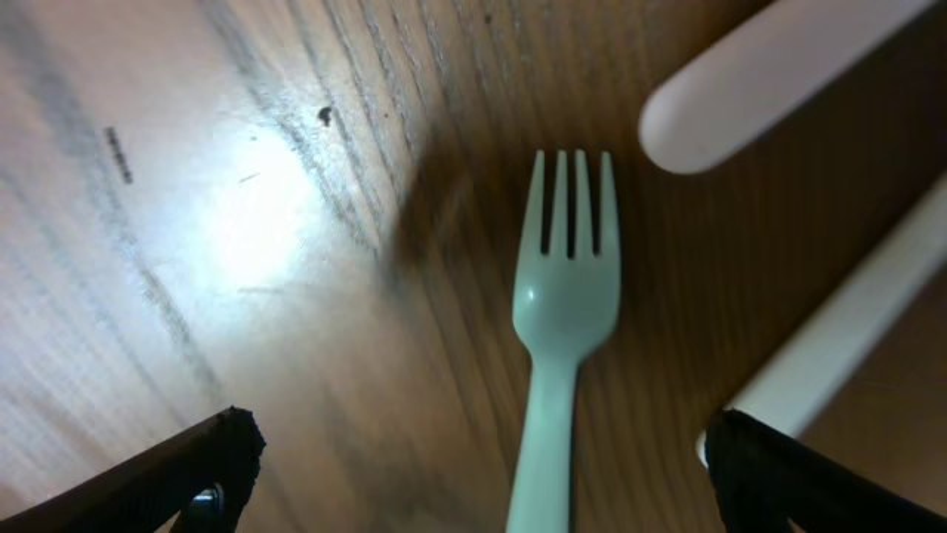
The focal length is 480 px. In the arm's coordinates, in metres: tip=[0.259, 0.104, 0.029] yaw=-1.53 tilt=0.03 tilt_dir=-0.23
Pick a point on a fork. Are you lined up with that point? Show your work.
Fork: pixel (567, 293)
Where the gripper would land: (473, 326)
Gap right in the image ≈ 0.023 m
Gap up in the image ≈ 0.017 m
Image right, in the arm's axes = (cos(yaw), sin(yaw)) = (cos(-1.53), sin(-1.53)) = (0.041, -0.999)
Image up, in the arm's axes = (-sin(yaw), cos(yaw)) = (0.999, 0.041)
Move = gap right × image right + gap up × image up = 0.023 × (0.041, -0.999) + 0.017 × (0.999, 0.041) = (0.018, -0.022) m
New position = tip + move = (0.259, 0.104) + (0.018, -0.022) = (0.277, 0.082) m
Length of the move = √(0.018² + (-0.022)²) = 0.028 m
Lined up (within 0.02 m)? 0.028 ≥ 0.02, so no
